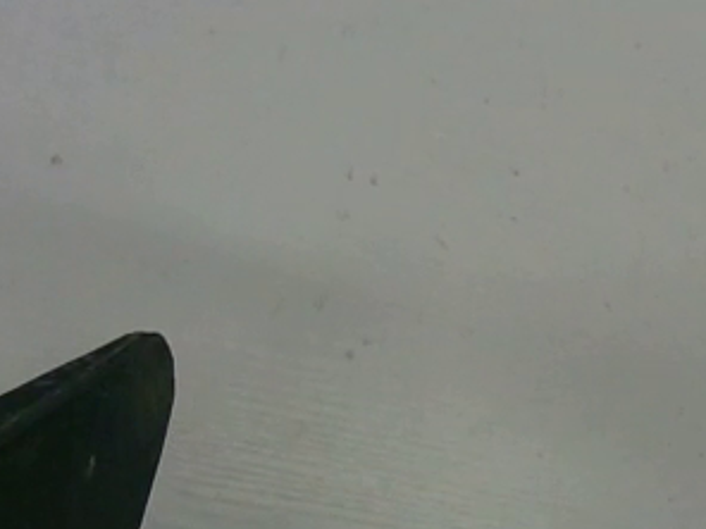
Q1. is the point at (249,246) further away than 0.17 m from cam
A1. yes

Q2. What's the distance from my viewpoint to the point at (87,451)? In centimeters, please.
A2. 12.5 cm

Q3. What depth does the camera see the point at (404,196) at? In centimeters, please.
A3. 30.8 cm

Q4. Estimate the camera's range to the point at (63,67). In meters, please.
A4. 0.290 m

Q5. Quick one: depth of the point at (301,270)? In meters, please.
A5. 0.291 m

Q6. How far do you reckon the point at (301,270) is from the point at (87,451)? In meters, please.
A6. 0.169 m

